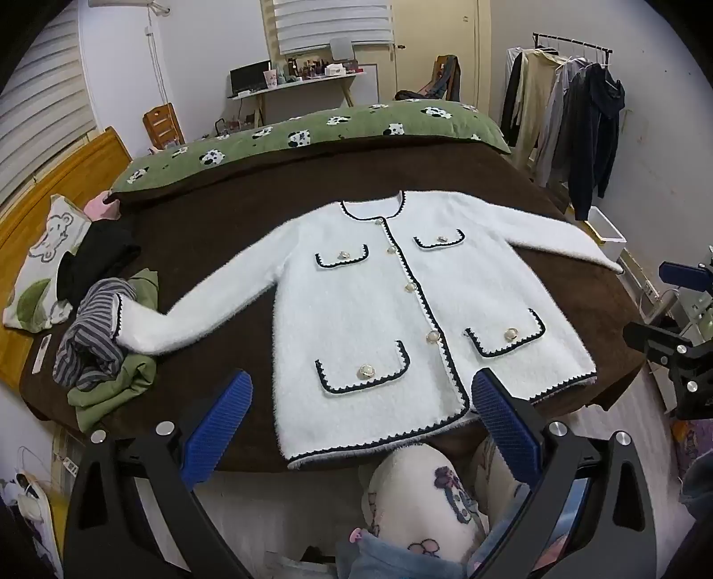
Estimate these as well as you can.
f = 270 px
Give the depth of point [151, 350] relative to the camera. (in cm)
Answer: 38.0
What's the range from the camera to point [365, 310]? (in cm)
Answer: 44.1
If I'm looking through this camera, how far away is point [236, 102]? (in cm)
Answer: 175.0
Estimate how far from the lens point [498, 421] is. (in cm)
Answer: 8.3
